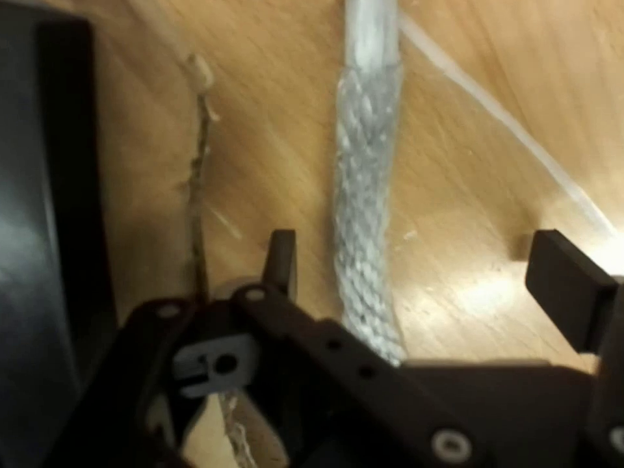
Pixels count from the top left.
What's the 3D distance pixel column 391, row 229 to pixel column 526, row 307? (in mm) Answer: 58
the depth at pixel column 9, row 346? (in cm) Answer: 10.2
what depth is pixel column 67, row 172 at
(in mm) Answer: 92
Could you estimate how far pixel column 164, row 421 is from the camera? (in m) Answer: 0.088
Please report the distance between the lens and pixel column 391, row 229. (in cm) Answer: 15.9
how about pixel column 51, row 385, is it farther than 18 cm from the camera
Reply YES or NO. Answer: NO
